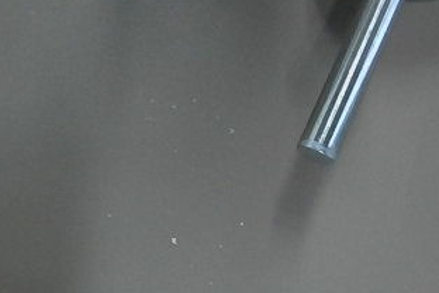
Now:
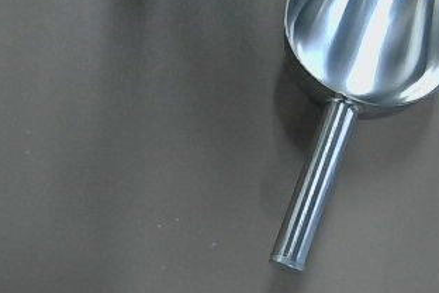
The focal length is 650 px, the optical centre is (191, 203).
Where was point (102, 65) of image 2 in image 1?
out of view
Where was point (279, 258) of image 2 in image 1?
[309, 143]
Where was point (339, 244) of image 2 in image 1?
[367, 140]
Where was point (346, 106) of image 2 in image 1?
out of view
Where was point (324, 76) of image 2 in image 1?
out of view
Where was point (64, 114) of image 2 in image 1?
out of view
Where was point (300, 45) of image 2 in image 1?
out of view
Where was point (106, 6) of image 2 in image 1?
out of view
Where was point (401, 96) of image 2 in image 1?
out of view
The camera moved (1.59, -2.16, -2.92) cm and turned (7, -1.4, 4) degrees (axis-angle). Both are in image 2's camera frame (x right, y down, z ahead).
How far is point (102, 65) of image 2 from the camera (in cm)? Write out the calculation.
Same point in image 1: out of view, so can't triangulate
Estimated depth: about 38.5 cm
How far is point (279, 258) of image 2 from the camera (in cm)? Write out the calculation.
Same point in image 1: (309, 143)
Lens distortion: small
With the camera's turn undone = (309, 143) rotated by (-7, 1.4, -4) degrees = (323, 214)
Shift in x = 323 - 279 = 44 px
Pixels from centre = 323 - 191 = 132 px
Depth = (focal length * move right - pixels from centre * move ahead) / shift = (650 * 1.59 - 132 * (-2.92)) / 44 = (1033.5 - (-385.44)) / 44 = 1418.94 / 44 = 32.2 cm
